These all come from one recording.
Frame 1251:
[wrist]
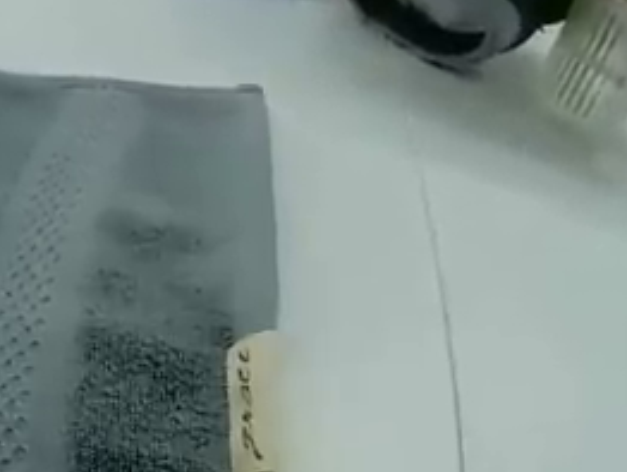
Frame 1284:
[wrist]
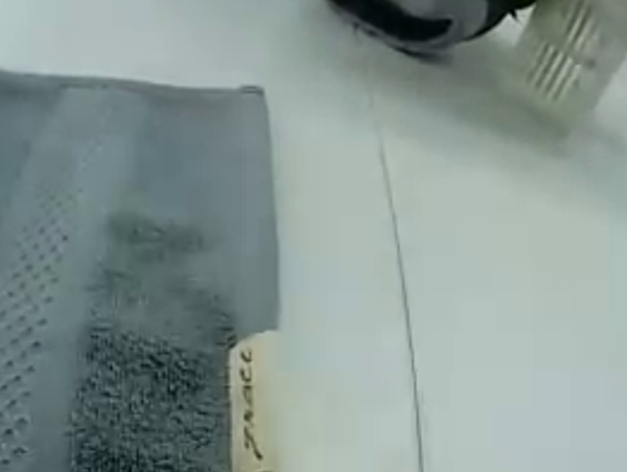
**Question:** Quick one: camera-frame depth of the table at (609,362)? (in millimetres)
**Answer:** 193 millimeters

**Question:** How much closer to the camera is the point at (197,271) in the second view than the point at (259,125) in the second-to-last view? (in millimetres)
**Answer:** 67 millimeters

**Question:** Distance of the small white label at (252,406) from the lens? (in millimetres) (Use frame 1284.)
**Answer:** 125 millimeters

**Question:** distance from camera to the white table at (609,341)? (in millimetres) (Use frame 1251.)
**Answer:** 202 millimeters

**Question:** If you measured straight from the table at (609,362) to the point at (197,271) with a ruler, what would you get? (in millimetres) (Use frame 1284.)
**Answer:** 179 millimeters

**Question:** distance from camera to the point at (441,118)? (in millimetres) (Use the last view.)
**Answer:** 304 millimeters

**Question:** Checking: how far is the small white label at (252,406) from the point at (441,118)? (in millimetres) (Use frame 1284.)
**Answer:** 235 millimeters

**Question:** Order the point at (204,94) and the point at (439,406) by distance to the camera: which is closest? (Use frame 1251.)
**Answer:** The point at (439,406)

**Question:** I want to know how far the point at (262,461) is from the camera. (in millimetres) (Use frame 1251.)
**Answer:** 116 millimeters

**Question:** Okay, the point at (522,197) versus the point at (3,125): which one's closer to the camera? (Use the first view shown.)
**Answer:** The point at (3,125)

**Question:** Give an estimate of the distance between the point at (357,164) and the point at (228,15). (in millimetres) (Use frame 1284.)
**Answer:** 177 millimeters

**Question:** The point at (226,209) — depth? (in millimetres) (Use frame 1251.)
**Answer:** 174 millimeters

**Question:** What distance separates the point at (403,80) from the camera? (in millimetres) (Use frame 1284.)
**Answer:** 331 millimeters

